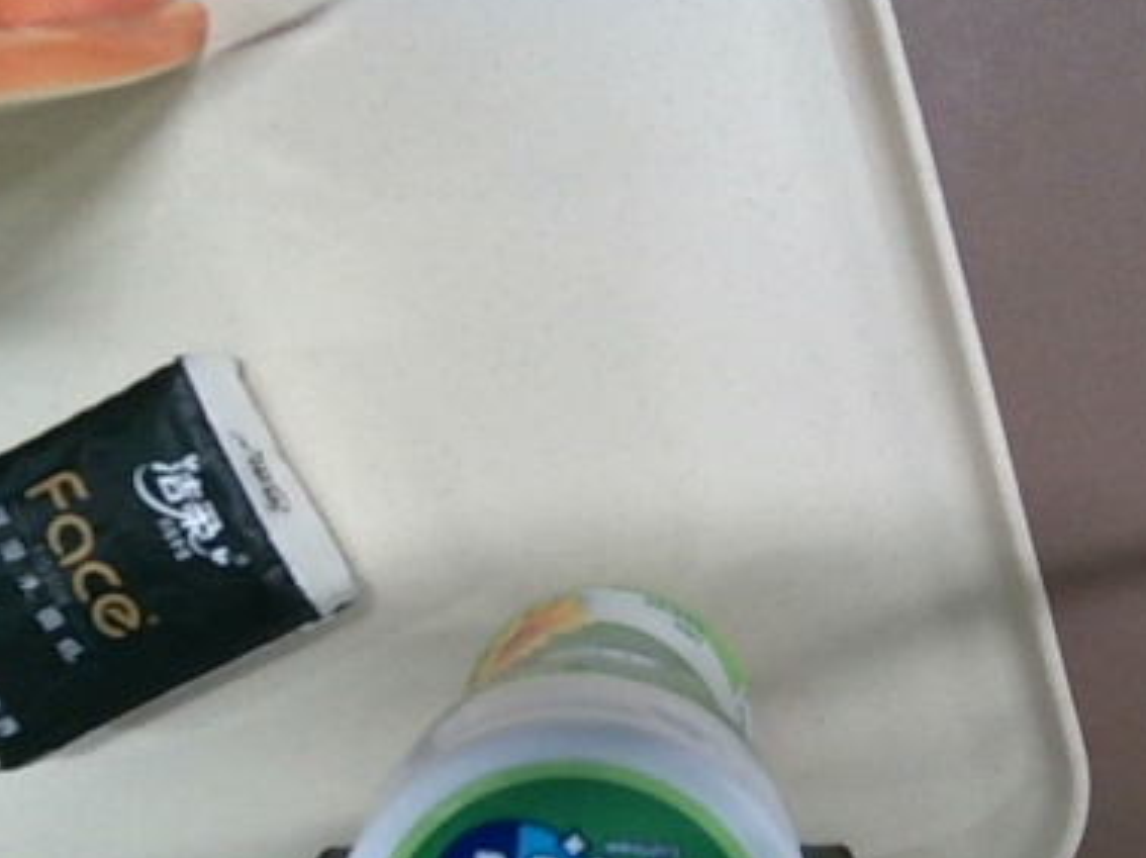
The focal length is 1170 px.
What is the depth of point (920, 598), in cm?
23.0
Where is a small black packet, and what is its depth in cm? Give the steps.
Location: (140, 547)
Edge pixels: (44, 433), (176, 686)
Apparent size = √((176 - 44)² + (686 - 433)²) = 285 px
Actual size ≈ 5.2 cm
Distance from the camera = focal length × actual size / apparent size = 1170 × 5.2 / 285 = 21.3 cm
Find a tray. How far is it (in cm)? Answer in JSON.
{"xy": [565, 237], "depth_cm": 22.4}
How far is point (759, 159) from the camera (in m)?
0.22
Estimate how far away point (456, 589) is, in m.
0.24
